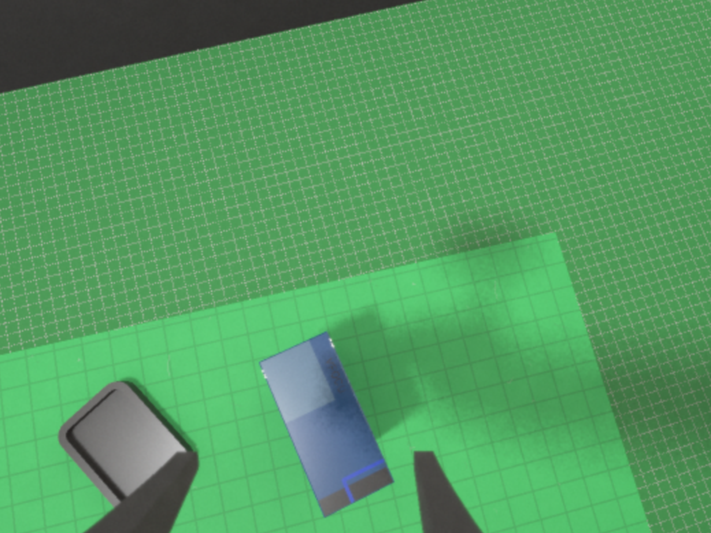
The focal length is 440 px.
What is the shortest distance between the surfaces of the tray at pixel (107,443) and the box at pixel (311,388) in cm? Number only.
9.7

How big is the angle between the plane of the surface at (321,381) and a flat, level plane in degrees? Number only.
0

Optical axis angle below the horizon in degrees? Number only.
77

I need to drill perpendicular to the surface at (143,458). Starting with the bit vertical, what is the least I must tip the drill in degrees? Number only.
0

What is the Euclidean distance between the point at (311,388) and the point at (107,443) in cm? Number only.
21.8

